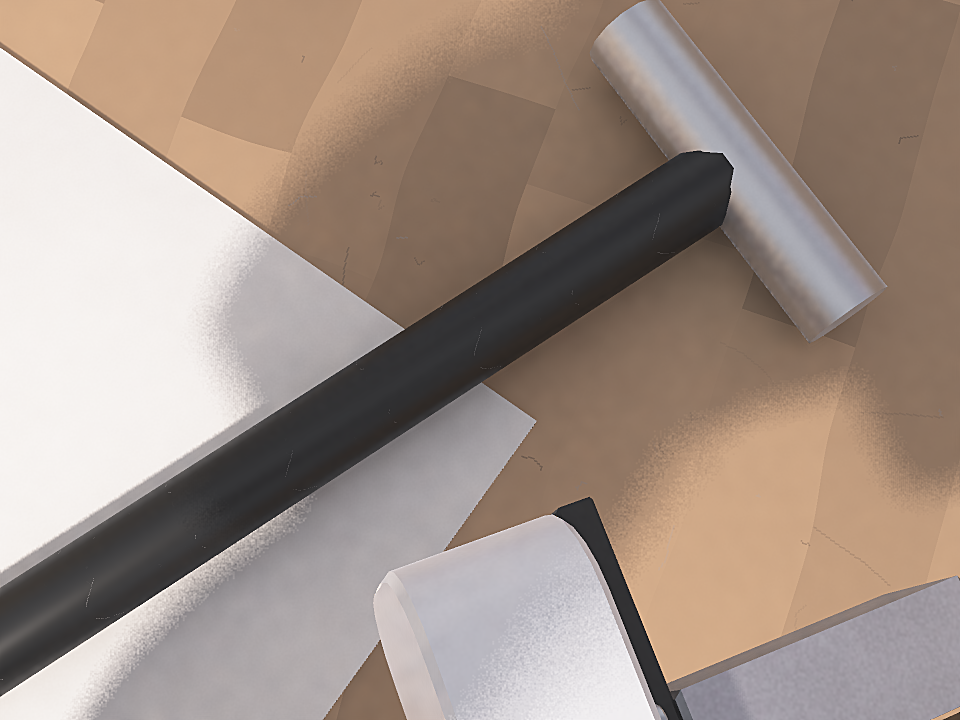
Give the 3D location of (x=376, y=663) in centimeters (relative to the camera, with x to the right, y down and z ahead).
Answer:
(-2.9, 8.5, 33.8)

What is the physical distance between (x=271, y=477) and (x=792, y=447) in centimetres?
15.1

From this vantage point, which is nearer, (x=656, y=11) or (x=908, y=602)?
(x=908, y=602)

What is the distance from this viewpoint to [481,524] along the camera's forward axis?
1.141 ft

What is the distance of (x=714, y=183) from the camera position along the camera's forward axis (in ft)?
1.136

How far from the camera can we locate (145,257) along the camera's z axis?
36.5 cm

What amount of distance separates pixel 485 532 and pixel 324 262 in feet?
0.312

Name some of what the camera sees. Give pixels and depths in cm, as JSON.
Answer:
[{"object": "hammer", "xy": [470, 339], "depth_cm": 33.4}]

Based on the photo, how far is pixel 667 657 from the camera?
0.339 meters

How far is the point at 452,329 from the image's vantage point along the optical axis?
1.096ft

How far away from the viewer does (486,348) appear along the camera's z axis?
335mm

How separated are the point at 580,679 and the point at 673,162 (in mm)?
222

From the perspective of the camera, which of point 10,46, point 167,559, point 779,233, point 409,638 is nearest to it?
point 409,638

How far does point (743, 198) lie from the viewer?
34.6 cm

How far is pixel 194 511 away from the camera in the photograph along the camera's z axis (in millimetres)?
321

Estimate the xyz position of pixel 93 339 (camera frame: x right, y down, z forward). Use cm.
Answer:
(-11.5, -0.6, 35.9)

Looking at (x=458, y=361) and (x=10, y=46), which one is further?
(x=10, y=46)

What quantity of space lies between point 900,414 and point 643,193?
101mm
